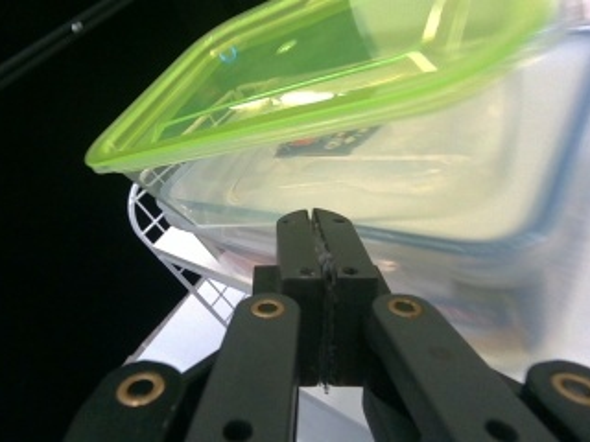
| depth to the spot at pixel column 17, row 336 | 103.9cm. |
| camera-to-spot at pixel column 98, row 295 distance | 118.0cm. |
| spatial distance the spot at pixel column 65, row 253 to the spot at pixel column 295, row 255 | 119.4cm. |
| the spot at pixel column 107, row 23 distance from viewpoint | 105.0cm. |
